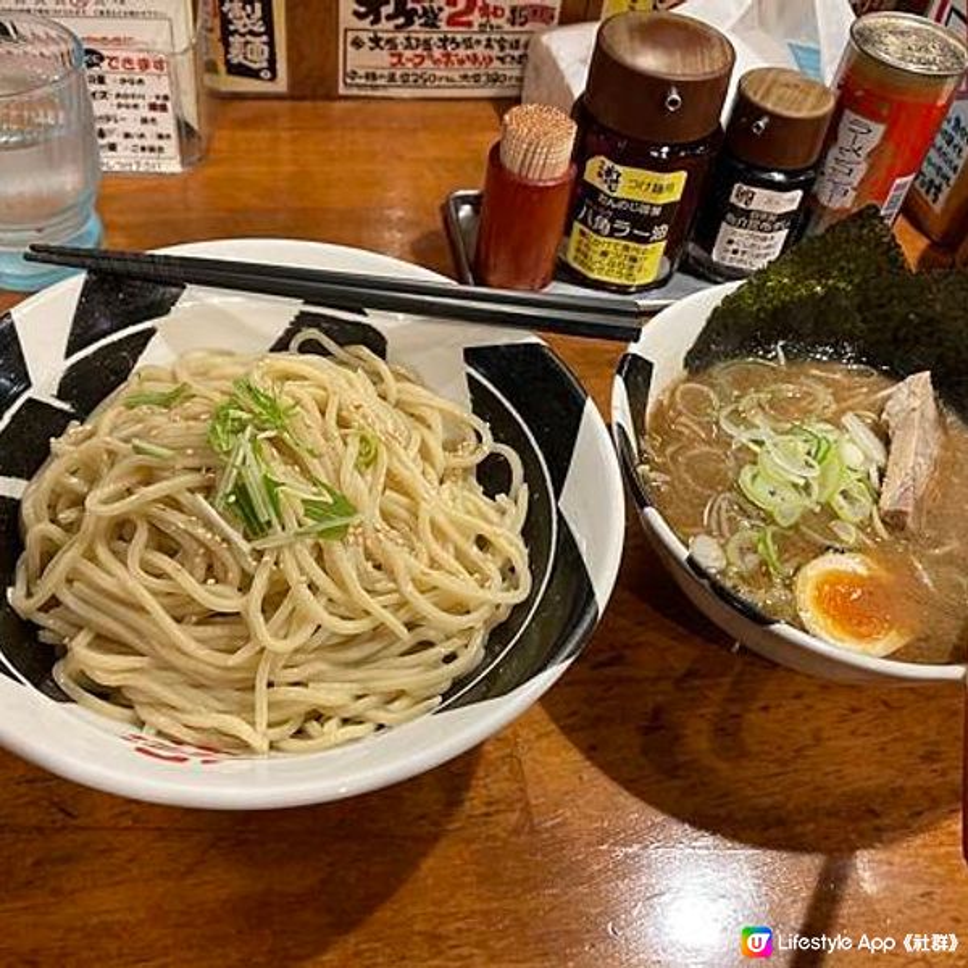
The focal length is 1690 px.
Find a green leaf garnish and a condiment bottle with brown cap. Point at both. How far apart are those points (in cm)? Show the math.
Green leaf garnish: at (260, 478), depth ≈ 52.7 cm
Condiment bottle with brown cap: at (644, 146), depth ≈ 66.7 cm
Offset in the image plane ≈ 18.7 cm
Depth offset = 66.7 - 52.7 = 14.0 cm
Straight-line distance = √(offset in the image plane² + depth offset²) = √(18.7² + 14.0²) = 23.4 cm
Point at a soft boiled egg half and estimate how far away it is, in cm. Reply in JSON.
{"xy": [851, 604], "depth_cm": 59.0}
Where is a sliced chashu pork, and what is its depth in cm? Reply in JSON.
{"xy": [910, 449], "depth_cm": 62.8}
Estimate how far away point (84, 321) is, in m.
0.577
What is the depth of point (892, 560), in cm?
61.2
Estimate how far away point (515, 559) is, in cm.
56.1
